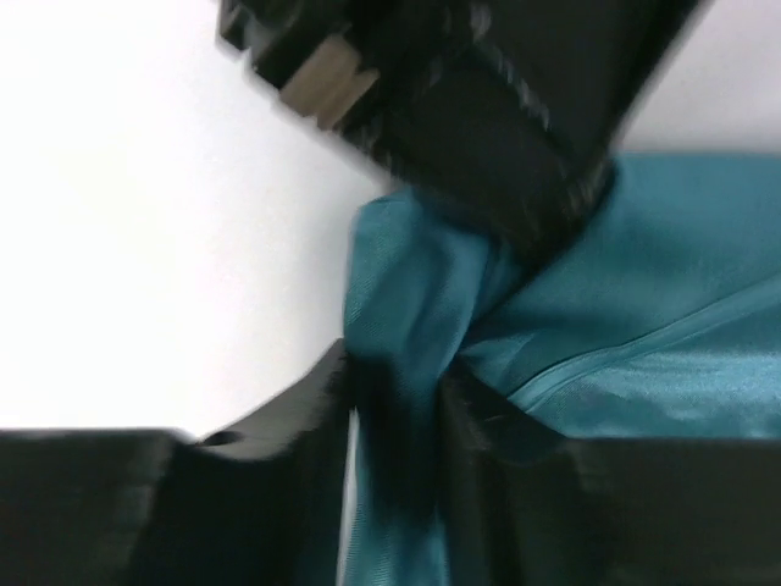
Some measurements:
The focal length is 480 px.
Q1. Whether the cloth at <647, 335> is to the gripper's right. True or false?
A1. true

